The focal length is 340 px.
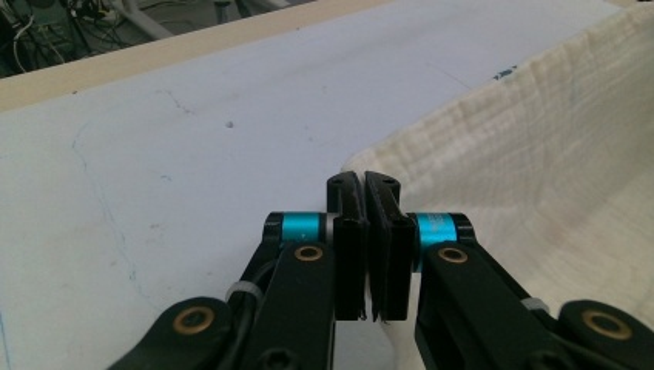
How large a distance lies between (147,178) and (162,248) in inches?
2.12

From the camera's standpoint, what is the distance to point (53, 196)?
0.194m

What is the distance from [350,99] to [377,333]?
0.587 feet

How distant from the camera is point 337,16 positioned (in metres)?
0.359

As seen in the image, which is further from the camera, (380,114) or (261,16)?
(261,16)

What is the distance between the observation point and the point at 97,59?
0.286 meters

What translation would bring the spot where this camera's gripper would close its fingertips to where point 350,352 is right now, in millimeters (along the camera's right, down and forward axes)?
(1, 69, 39)

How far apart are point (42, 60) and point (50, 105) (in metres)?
1.466

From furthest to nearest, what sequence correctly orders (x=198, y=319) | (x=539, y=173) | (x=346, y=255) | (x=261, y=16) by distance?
(x=261, y=16)
(x=539, y=173)
(x=346, y=255)
(x=198, y=319)

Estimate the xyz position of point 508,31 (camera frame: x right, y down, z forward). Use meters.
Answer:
(0.200, -0.170, 0.368)

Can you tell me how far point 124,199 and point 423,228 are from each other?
0.603ft

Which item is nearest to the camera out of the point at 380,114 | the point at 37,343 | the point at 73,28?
the point at 37,343

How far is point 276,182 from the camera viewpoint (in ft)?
0.696

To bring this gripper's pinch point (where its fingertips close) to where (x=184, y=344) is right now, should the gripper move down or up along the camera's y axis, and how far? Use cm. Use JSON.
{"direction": "down", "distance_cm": 1.7}

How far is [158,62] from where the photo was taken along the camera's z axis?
0.288 metres

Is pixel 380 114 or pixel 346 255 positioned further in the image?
pixel 380 114

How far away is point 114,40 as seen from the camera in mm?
1430

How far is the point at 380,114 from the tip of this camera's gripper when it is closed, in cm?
16.2

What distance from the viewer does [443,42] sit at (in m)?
0.340

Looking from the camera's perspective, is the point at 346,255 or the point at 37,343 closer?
the point at 346,255

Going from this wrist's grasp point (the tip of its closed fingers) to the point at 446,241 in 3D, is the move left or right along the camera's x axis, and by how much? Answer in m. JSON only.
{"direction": "right", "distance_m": 0.017}

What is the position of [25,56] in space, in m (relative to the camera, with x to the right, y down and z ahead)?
(-1.164, -0.498, 1.284)

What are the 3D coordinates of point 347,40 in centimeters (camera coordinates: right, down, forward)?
(2.0, -14.2, 32.8)

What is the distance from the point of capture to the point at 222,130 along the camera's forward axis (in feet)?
0.780

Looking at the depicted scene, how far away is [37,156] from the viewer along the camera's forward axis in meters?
0.212

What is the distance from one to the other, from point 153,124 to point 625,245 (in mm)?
317

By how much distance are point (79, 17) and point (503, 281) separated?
2001 millimetres
